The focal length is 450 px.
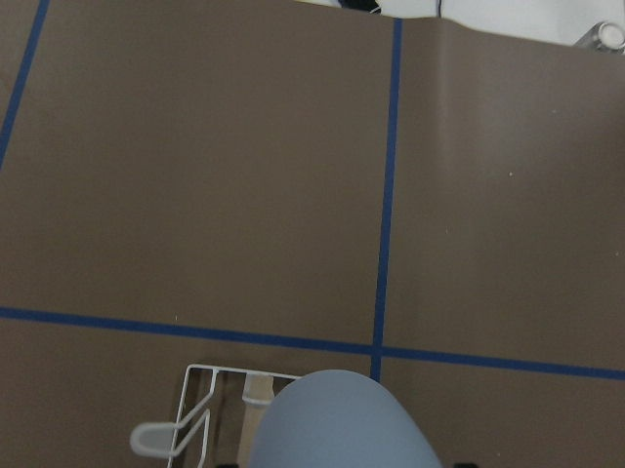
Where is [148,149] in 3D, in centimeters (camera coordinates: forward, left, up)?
(44.9, 16.2, 8.6)

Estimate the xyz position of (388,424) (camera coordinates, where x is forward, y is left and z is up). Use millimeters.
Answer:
(154, -26, -64)

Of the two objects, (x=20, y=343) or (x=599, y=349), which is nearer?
(x=20, y=343)

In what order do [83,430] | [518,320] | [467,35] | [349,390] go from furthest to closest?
[467,35] > [518,320] > [83,430] > [349,390]

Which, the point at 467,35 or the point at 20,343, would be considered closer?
the point at 20,343

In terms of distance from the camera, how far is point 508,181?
0.471 metres

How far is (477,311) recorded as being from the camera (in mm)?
452

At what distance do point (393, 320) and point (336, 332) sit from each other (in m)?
0.057

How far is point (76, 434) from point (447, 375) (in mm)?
351

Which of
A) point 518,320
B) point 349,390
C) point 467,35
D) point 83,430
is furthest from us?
point 467,35

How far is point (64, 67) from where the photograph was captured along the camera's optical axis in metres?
0.453

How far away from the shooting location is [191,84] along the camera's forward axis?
0.460 meters

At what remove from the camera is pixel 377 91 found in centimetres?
47.3

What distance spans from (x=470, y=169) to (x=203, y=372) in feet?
1.097

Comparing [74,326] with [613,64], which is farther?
[613,64]

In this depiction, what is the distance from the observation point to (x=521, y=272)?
460mm

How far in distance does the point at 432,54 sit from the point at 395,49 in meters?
0.040

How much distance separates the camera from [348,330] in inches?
17.36

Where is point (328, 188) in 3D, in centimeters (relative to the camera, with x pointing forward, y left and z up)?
(45.6, -1.6, 4.8)

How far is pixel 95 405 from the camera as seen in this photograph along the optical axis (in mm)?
416

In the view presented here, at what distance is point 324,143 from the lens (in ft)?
1.515

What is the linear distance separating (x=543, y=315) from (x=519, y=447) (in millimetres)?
131

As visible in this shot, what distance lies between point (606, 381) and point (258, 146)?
423mm
